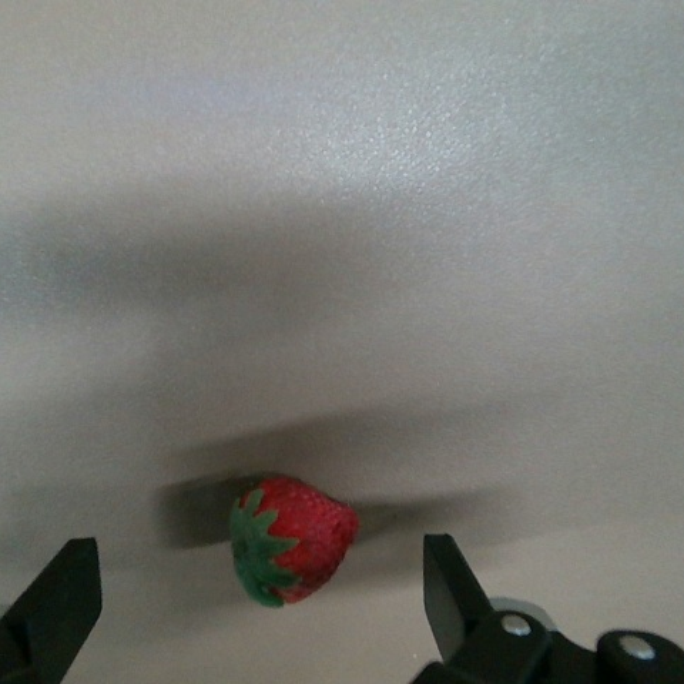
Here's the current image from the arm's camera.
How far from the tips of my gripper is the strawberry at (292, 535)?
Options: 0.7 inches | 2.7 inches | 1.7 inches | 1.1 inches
1.1 inches

